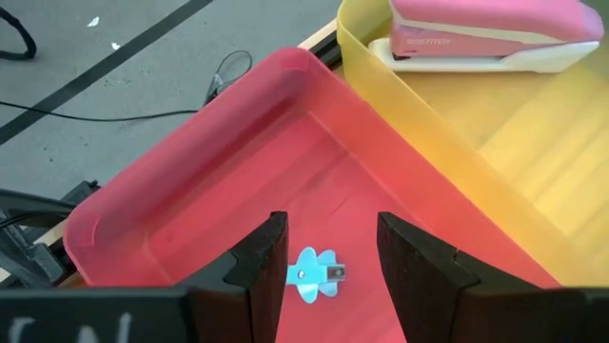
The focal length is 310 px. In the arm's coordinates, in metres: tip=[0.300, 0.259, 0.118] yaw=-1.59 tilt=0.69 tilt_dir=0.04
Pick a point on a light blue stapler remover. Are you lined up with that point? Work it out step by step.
Light blue stapler remover: at (314, 276)
Spot straight below the gripper: (330, 256)
Offset right in the image ≈ -0.012 m
Offset up in the image ≈ -0.014 m
Image right, in the arm's axes = (cos(yaw), sin(yaw)) = (cos(-1.59), sin(-1.59)) = (-0.019, -1.000)
Image up, in the arm's axes = (-sin(yaw), cos(yaw)) = (1.000, -0.019)
Move = offset right · image right + offset up · image up = -0.012 · (-0.019, -1.000) + (-0.014) · (1.000, -0.019) = (-0.014, 0.012) m
Target = tip + move = (0.300, 0.259) + (-0.014, 0.012) = (0.286, 0.271) m
Distance to move = √((-0.014)² + 0.012²) = 0.018 m
Lined up (within 0.02 m)? 0.018 < 0.02, so yes
